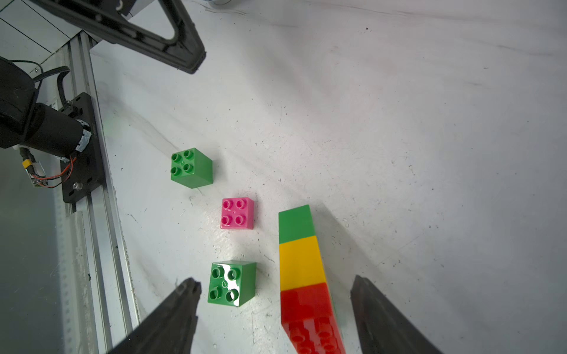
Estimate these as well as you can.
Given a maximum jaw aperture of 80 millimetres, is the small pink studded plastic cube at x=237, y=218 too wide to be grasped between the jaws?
No.
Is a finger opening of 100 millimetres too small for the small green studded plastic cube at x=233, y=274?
No.
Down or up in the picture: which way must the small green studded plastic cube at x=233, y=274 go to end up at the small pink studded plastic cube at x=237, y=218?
Up.
